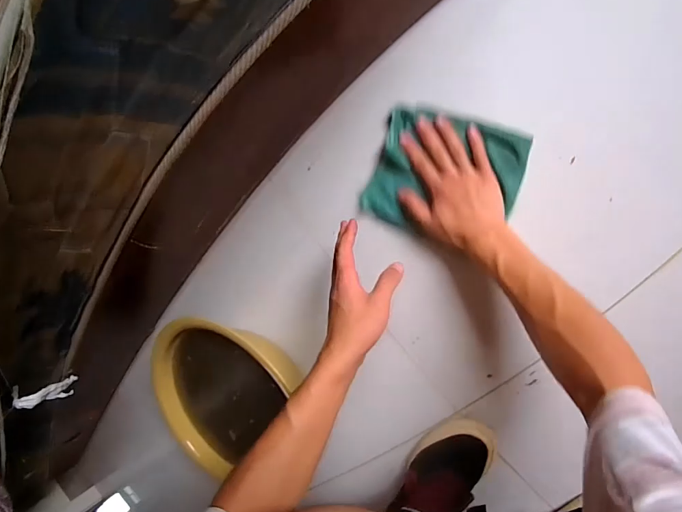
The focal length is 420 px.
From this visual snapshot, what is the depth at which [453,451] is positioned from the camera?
0.559 m

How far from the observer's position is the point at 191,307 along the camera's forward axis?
75.1 cm

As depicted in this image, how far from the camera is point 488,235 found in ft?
1.485

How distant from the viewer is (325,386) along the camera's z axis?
397 millimetres

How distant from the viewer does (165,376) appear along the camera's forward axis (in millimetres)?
700

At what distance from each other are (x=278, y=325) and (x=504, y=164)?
408 mm

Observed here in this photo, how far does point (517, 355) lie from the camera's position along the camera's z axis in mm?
515

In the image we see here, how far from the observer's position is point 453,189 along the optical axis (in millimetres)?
493

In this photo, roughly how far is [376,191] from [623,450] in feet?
1.409

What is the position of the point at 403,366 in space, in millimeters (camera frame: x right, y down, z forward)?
(89, 164, 602)

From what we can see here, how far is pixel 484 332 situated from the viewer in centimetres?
53.2

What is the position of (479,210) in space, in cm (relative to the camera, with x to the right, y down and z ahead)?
(16.2, -5.4, 47.0)

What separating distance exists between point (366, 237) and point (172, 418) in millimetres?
515

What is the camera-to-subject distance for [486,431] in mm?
538

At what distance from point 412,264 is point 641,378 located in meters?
0.333

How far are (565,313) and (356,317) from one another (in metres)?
0.208

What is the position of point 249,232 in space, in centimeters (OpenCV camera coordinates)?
(-14.8, -3.6, 66.3)
